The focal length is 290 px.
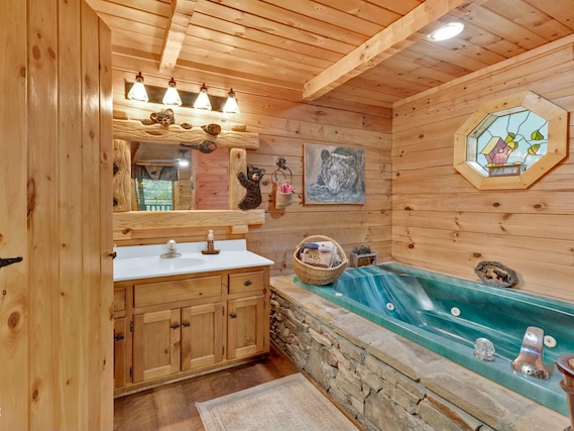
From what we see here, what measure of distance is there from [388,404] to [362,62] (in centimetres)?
207

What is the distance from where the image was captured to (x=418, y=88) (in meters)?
2.87

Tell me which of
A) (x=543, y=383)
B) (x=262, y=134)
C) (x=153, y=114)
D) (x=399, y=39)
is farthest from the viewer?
(x=262, y=134)

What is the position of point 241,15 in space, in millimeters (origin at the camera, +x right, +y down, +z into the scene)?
(-272, -1188, 1720)

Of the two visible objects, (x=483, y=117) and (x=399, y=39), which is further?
(x=483, y=117)

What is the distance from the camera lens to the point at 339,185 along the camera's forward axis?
3.02 metres

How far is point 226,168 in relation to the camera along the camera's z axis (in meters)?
2.48

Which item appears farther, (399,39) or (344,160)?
(344,160)

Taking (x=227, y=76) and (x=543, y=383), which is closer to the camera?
(x=543, y=383)

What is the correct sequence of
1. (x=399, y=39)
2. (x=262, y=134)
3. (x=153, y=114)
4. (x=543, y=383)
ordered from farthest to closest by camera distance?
(x=262, y=134), (x=153, y=114), (x=399, y=39), (x=543, y=383)

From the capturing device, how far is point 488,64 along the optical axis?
94.1 inches

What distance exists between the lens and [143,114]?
221 cm

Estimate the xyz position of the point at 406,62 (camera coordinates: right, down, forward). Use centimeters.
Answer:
(94, -122, 233)

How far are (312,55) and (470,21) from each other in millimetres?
1006

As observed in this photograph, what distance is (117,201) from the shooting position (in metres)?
2.06

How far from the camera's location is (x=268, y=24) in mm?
1810

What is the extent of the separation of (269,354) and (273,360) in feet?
0.29

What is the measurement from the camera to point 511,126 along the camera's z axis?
2.38 meters

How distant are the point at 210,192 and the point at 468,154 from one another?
228 cm

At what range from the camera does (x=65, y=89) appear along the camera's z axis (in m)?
0.99

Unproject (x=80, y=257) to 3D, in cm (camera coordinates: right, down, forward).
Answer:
(-79, 16, 108)

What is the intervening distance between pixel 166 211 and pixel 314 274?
1229 millimetres

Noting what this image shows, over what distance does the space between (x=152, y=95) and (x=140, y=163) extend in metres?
0.54
